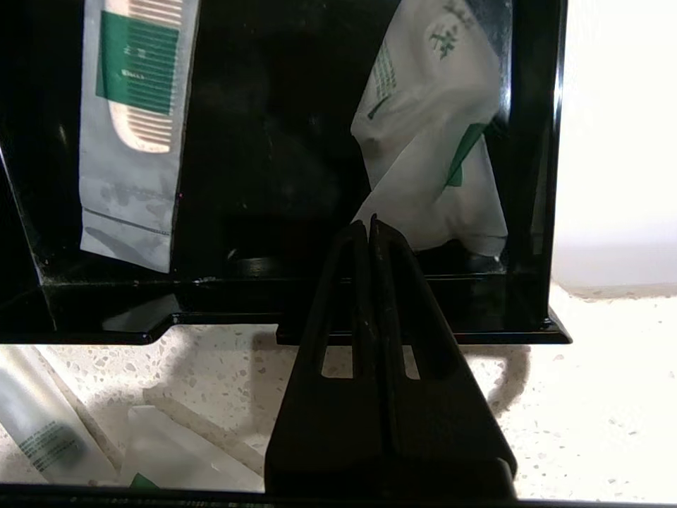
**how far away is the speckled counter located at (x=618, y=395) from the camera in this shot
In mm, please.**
about 182 mm

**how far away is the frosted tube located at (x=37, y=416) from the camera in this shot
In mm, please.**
about 214 mm

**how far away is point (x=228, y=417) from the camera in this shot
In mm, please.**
about 214 mm

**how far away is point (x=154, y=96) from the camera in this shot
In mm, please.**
about 161 mm

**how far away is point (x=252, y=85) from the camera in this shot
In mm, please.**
about 159 mm

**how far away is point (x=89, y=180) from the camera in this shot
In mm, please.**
about 176 mm

